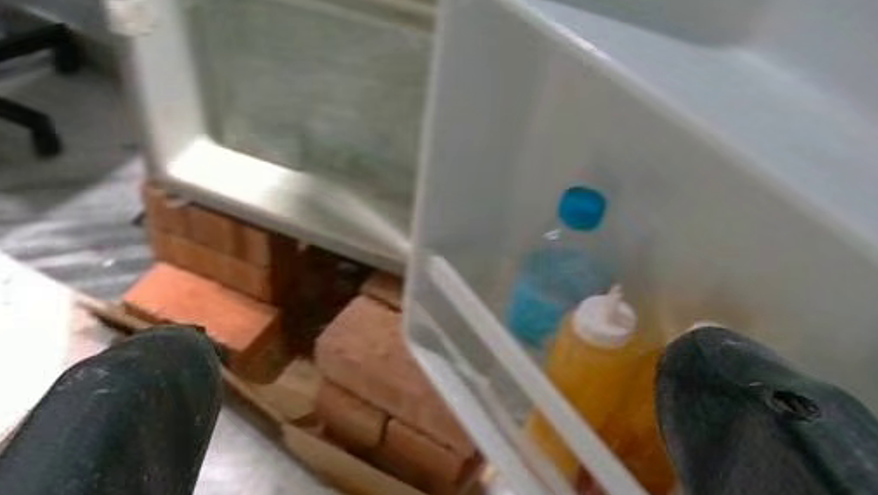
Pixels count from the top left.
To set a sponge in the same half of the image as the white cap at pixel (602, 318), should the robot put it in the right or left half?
right
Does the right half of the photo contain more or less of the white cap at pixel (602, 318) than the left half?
more
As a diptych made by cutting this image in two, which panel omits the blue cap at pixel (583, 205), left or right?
left
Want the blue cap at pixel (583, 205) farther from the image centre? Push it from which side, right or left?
left
